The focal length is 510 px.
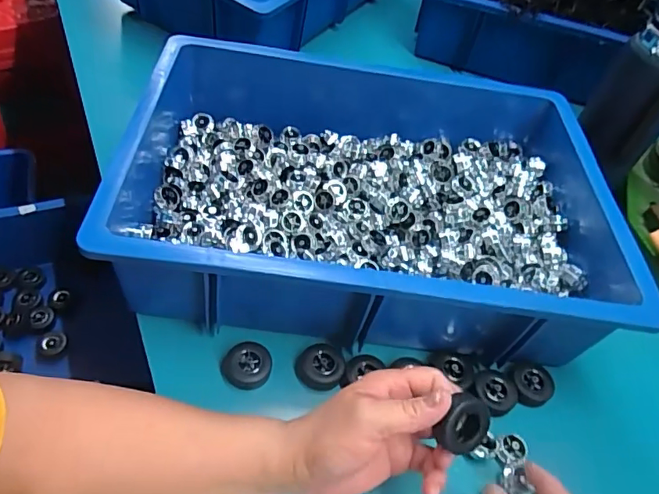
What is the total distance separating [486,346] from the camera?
0.469 m

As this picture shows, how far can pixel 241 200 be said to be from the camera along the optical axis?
1.688ft

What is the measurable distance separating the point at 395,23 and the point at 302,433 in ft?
2.450

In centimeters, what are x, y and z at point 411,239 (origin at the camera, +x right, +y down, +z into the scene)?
(8.3, -0.8, 52.4)

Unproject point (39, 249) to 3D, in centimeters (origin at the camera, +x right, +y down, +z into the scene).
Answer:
(-44.0, 0.4, 74.6)

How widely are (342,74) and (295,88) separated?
6.8cm

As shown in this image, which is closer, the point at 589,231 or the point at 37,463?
the point at 37,463

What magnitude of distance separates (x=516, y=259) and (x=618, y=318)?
0.390ft

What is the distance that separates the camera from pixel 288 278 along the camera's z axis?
0.370 m

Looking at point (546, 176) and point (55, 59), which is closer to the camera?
point (546, 176)

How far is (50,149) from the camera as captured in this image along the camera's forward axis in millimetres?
1447

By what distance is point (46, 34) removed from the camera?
4.459 ft

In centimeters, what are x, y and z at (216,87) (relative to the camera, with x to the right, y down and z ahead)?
(-14.3, -20.1, 63.5)

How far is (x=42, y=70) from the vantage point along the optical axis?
1.389m

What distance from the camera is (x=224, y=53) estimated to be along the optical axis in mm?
582

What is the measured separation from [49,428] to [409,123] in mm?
526

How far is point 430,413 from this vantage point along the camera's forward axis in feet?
1.070

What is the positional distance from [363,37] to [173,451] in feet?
2.455

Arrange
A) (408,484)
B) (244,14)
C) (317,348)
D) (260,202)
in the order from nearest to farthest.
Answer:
1. (408,484)
2. (317,348)
3. (260,202)
4. (244,14)

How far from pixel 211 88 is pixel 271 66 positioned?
0.092 meters

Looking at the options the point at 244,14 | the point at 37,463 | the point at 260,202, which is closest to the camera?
the point at 37,463

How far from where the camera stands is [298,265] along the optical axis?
1.237 ft

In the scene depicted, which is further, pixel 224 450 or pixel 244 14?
pixel 244 14
